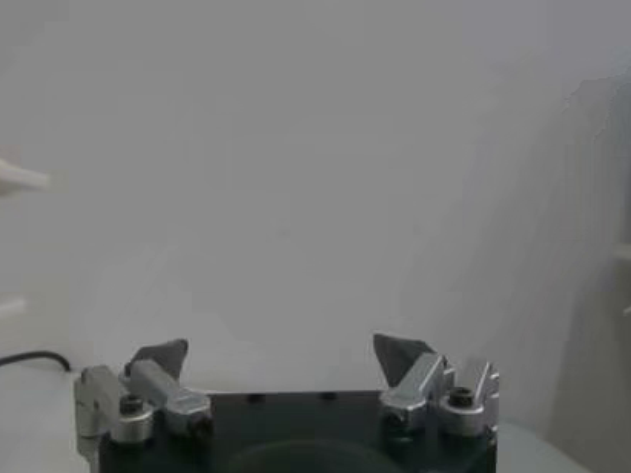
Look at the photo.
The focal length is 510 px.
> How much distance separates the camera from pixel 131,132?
around 52.7 centimeters
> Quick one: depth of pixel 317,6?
around 55.9 centimeters
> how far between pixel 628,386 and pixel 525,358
around 13.3 centimeters
